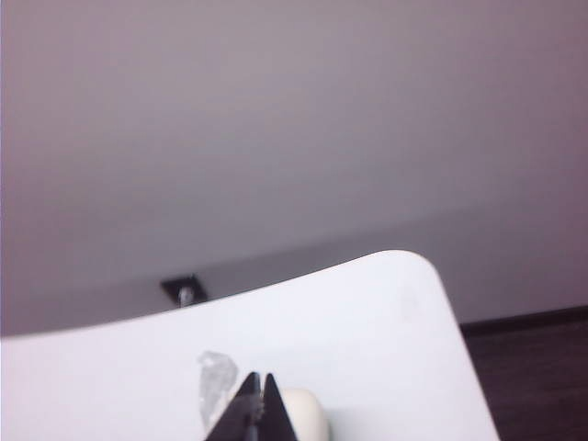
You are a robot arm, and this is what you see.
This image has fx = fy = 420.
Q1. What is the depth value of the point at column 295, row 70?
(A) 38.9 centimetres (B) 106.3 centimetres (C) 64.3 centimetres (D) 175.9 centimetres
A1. C

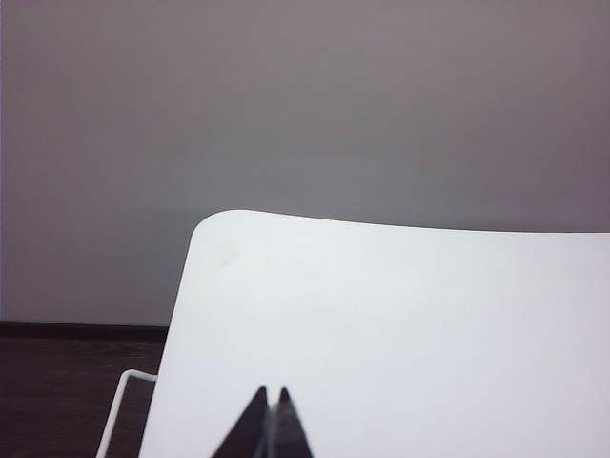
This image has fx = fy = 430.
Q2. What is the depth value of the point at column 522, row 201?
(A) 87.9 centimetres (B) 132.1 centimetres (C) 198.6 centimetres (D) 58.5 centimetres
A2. A

